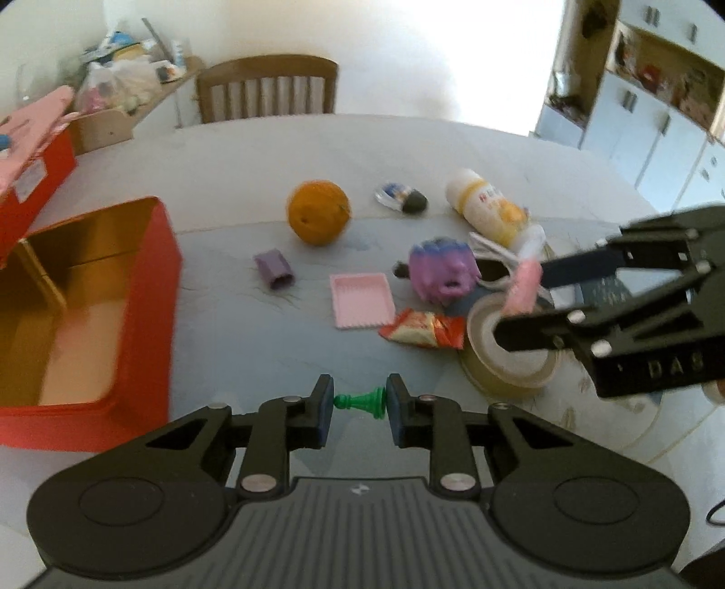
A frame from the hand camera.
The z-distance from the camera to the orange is twenty-six centimetres.
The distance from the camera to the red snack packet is twenty-two centimetres.
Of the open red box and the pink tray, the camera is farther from the pink tray.
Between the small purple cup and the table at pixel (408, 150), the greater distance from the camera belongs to the table.
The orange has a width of five centimetres.
